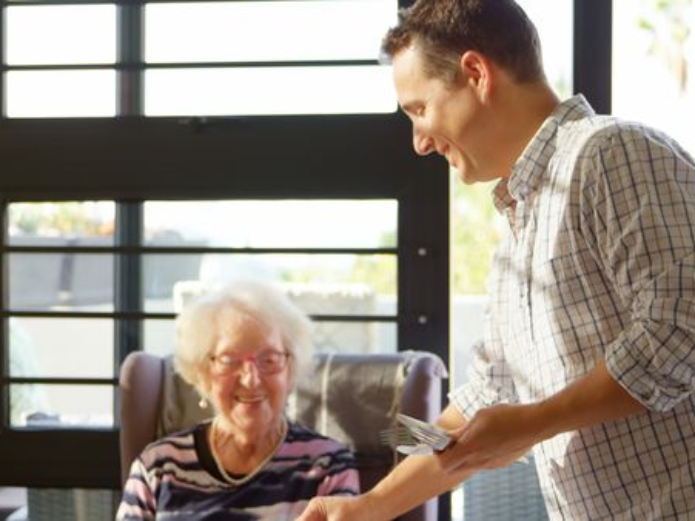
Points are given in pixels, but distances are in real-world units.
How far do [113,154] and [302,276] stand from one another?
2.02ft

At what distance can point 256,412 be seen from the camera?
279 cm

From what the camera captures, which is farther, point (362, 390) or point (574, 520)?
point (362, 390)

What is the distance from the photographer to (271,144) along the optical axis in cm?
333

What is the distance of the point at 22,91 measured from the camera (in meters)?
3.48

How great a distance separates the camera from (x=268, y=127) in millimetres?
3334

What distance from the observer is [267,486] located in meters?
2.74

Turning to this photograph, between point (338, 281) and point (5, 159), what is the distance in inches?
38.9

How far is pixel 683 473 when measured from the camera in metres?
1.39

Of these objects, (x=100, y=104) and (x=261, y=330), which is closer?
(x=261, y=330)

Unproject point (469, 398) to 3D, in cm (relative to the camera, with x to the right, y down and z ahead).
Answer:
(18, 20, 180)

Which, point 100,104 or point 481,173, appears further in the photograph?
point 100,104

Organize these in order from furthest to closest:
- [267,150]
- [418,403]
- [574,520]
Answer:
[267,150] > [418,403] > [574,520]

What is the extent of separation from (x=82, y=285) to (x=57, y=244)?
0.13 m

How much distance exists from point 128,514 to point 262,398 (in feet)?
1.27

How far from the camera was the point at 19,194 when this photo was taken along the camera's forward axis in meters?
3.45

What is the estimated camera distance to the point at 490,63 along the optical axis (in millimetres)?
1549

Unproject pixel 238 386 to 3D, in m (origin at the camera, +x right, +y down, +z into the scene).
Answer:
(-0.25, 0.28, 2.81)

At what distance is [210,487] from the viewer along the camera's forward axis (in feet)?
9.02

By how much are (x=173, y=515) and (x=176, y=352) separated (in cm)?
39

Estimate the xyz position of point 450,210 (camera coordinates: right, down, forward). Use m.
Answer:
(0.27, -0.13, 3.26)

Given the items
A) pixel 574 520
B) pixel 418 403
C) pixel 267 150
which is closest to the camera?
pixel 574 520

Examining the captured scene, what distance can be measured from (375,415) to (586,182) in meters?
1.59
